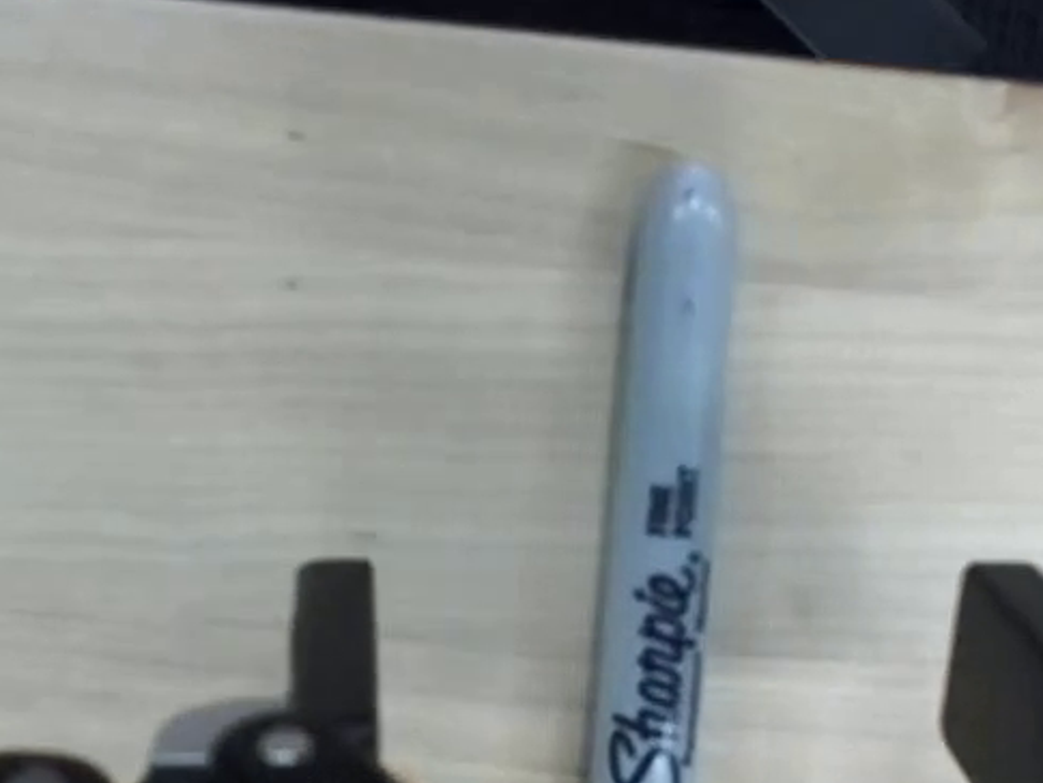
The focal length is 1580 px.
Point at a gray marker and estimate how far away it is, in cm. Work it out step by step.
Location: (687, 233)
Endpoints: (604, 566), (711, 574)
Span in pixels = sqrt((711 - 604)^2 + (574 - 566)^2) = 107 px
Physical span: about 1.2 cm
Depth = focal length * physical span / span in pixels = 1580 * 1.2 / 107 = 17.7 cm
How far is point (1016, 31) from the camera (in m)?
1.063
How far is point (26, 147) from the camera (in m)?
0.167
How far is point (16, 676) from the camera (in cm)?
17.5
